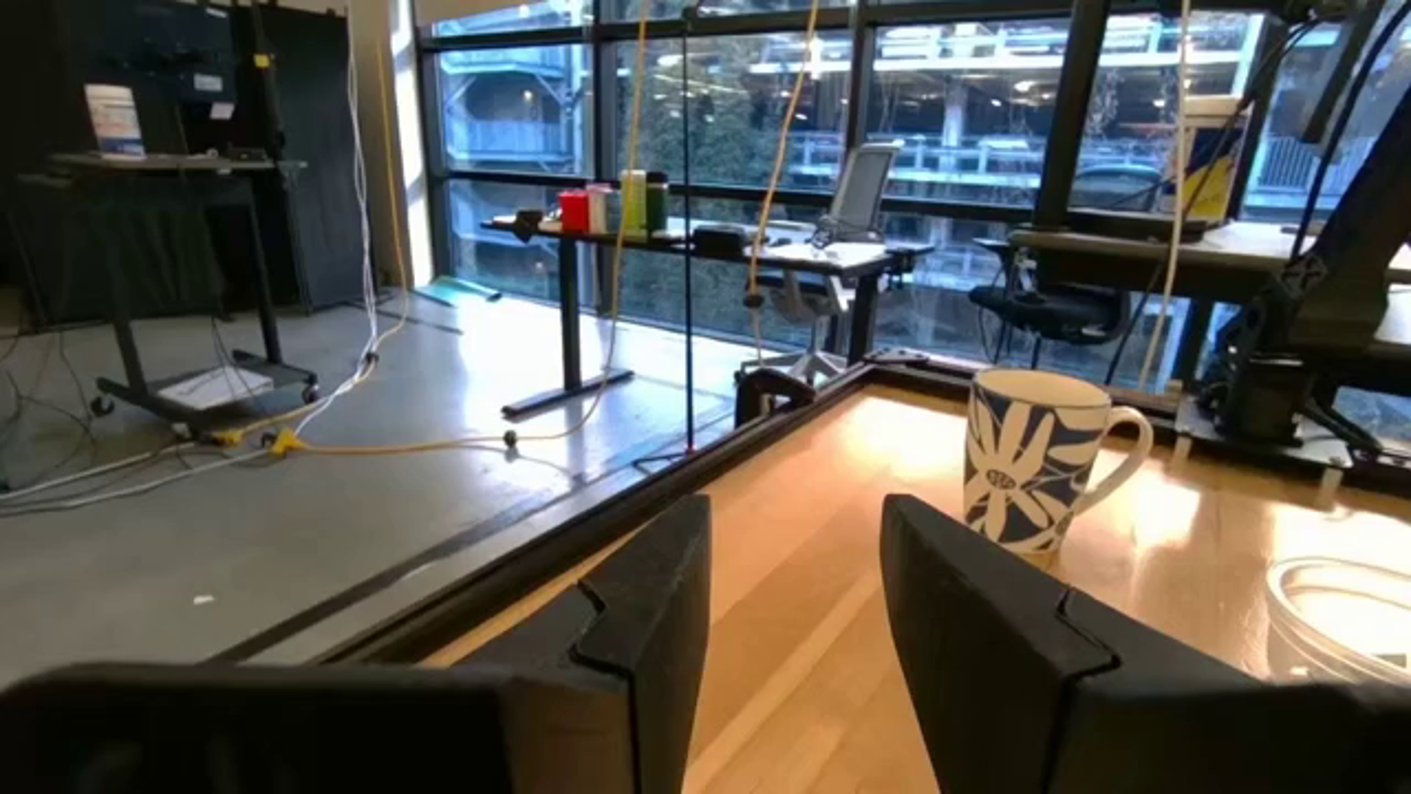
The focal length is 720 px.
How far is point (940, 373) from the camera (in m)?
0.836
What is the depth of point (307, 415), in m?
2.799
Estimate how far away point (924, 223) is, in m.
3.219
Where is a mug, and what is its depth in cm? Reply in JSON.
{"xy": [1046, 415], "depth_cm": 43.7}
